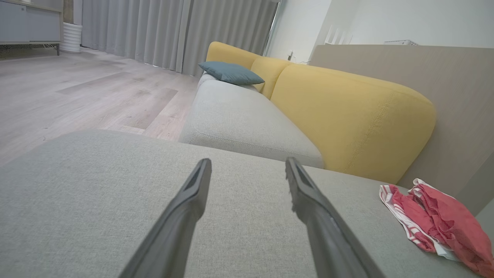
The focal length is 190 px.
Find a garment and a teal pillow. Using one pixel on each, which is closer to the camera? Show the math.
Garment: pixel (441, 226), depth ~ 33.3 cm
Teal pillow: pixel (232, 73), depth ~ 164.7 cm
Depths: 33.3 < 164.7
Closer to the camera: garment
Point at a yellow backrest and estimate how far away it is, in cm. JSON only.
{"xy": [362, 116], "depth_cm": 67.6}
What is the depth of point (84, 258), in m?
0.177
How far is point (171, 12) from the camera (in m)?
3.034
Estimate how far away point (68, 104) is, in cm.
119.7
